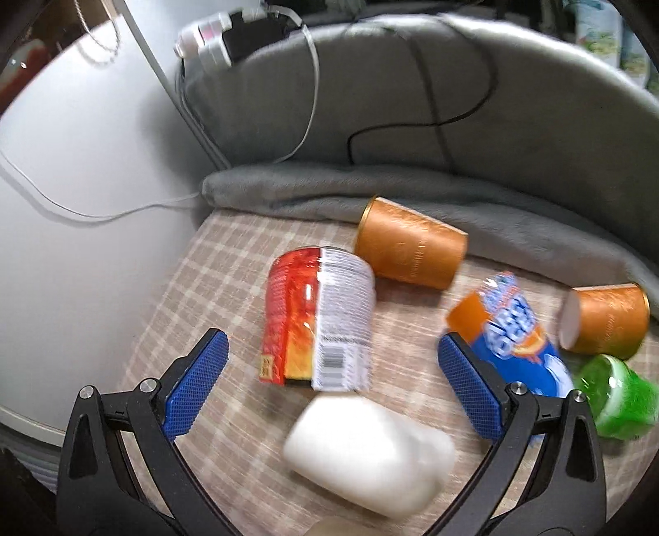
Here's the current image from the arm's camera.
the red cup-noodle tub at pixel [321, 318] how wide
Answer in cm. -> 7.2 cm
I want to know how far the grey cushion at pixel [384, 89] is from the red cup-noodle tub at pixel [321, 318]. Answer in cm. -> 19.0 cm
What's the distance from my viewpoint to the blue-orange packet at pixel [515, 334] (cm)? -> 12.4 cm
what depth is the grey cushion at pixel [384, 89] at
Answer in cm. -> 17.8 cm
